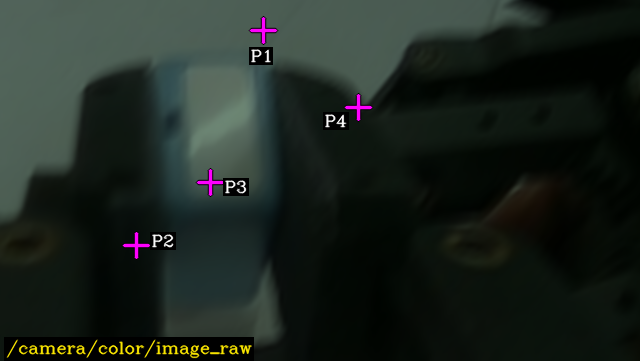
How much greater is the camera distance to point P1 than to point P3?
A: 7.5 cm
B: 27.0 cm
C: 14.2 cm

B

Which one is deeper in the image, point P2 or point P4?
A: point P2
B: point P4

B

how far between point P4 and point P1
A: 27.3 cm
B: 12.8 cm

A

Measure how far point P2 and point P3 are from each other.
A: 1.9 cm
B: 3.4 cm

A

